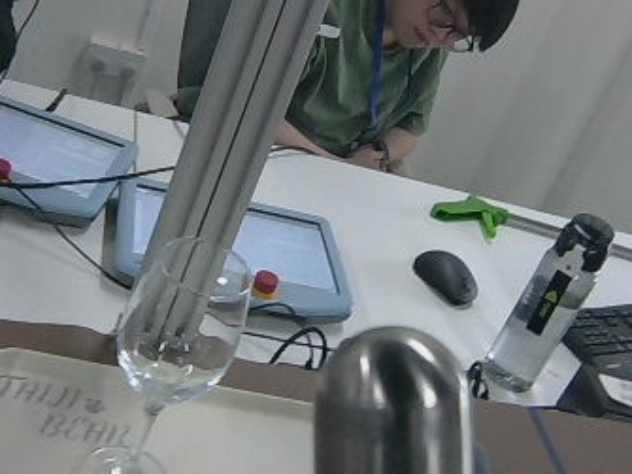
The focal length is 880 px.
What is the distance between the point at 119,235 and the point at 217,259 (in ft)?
1.643

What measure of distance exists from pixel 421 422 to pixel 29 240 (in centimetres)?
100.4

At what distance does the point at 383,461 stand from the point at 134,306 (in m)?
0.486

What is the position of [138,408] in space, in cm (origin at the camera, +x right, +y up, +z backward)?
(-14.9, -14.4, -75.1)

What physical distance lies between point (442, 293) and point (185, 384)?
81.6 cm

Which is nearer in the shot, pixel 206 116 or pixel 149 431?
pixel 206 116

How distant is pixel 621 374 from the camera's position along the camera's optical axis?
119.2 cm

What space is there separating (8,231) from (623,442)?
78.0cm

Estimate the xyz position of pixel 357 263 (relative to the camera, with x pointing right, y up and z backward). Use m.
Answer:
(0.064, -0.040, -1.349)

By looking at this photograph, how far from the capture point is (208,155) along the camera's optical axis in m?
0.660

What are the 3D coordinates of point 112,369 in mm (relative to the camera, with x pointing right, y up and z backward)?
(-176, -114, -772)

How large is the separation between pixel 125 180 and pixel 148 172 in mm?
61

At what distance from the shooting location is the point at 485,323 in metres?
1.365

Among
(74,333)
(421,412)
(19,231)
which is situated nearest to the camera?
(421,412)

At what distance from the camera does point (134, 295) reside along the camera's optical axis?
593mm

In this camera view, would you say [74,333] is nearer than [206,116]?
No

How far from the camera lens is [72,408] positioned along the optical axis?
0.715 m

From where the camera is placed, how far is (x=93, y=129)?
1.315 m

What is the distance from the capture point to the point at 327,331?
116.3 cm

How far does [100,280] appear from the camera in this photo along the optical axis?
1.052 m

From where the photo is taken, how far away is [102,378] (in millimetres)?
754

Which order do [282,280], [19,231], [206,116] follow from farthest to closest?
[282,280] > [19,231] > [206,116]
